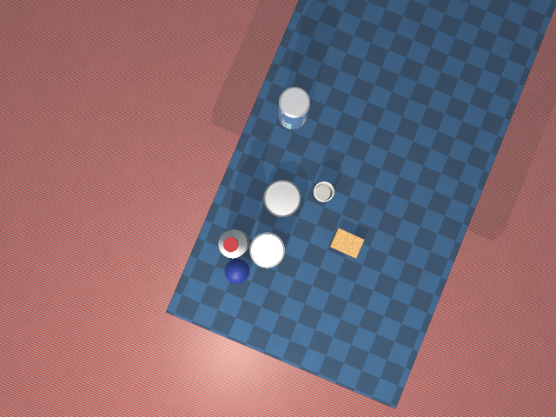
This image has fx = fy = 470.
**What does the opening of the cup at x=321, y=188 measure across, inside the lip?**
4.1 cm

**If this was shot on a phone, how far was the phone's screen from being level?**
3°

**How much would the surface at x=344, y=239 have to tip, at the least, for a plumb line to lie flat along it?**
90°

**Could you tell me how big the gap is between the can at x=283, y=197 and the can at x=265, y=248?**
3.9 cm

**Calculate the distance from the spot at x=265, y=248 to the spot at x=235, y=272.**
10.0 cm

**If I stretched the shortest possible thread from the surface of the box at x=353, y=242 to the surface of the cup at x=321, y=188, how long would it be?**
6.7 cm

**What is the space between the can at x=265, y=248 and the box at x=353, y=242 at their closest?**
10.6 cm

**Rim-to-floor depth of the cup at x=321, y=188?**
3.1 cm

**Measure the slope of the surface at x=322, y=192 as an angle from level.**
0°

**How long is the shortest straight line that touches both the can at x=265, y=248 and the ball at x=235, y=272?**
2.0 cm

